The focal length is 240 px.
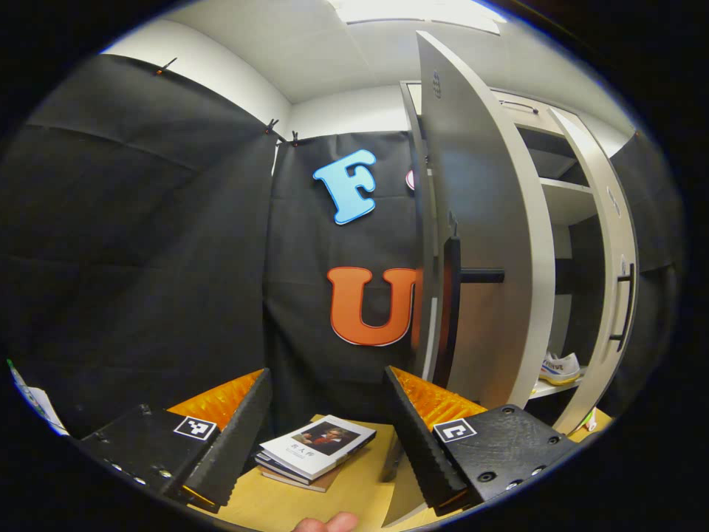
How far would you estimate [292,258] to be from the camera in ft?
2.76

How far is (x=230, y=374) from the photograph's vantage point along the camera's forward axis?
624 millimetres

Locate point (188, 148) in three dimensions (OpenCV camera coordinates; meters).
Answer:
(-0.481, -0.399, 0.487)

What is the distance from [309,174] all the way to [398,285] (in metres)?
0.63

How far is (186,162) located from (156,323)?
0.52 meters

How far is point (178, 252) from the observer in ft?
1.66

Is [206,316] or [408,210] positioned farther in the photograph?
[408,210]

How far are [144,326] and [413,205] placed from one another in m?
0.95

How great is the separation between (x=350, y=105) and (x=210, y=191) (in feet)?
4.64

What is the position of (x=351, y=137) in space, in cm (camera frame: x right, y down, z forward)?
(-0.2, -64.9, 91.2)

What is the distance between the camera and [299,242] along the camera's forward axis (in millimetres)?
854

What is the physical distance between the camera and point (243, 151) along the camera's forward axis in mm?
708

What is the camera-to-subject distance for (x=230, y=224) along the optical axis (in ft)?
2.23

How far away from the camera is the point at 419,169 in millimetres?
338

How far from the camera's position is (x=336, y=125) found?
1391 mm

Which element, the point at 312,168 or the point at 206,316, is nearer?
the point at 206,316

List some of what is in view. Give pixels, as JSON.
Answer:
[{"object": "desk", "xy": [340, 490]}, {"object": "shoe", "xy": [560, 367]}]

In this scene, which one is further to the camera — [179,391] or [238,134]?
[238,134]
